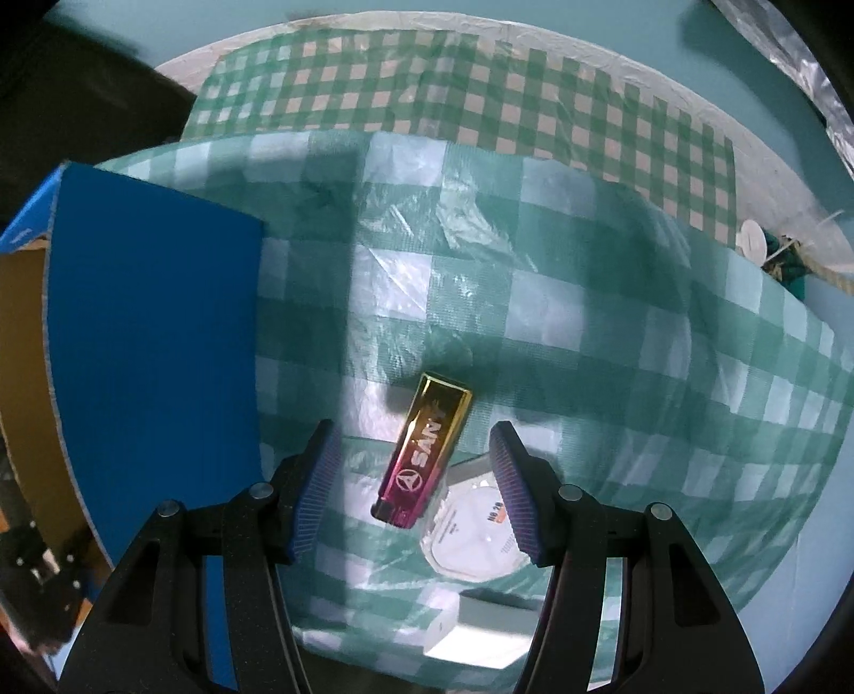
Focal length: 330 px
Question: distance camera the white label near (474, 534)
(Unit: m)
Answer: The camera is separated from the white label near (474, 534) by 0.128 metres.

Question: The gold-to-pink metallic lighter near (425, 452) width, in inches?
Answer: The estimated width of the gold-to-pink metallic lighter near (425, 452) is 0.9 inches.

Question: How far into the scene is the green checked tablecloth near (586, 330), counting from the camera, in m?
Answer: The green checked tablecloth near (586, 330) sits 0.129 metres from the camera.

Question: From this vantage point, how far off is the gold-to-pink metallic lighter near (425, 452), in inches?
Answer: From the viewpoint of this photo, the gold-to-pink metallic lighter near (425, 452) is 5.4 inches away.

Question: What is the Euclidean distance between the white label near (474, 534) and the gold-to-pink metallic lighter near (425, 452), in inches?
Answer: The gold-to-pink metallic lighter near (425, 452) lies at a distance from the white label near (474, 534) of about 1.8 inches.

